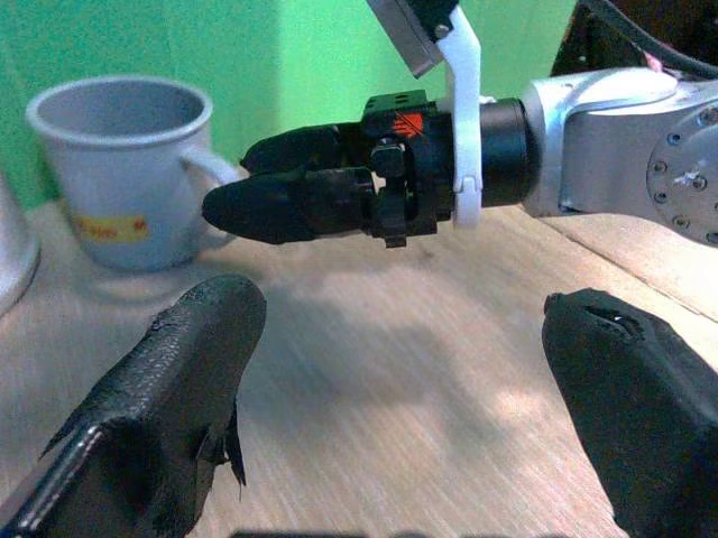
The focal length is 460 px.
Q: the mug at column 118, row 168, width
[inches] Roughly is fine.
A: 3 inches.
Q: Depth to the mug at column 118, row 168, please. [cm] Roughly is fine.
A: 20 centimeters.
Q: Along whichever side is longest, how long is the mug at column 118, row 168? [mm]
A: 106 millimeters.
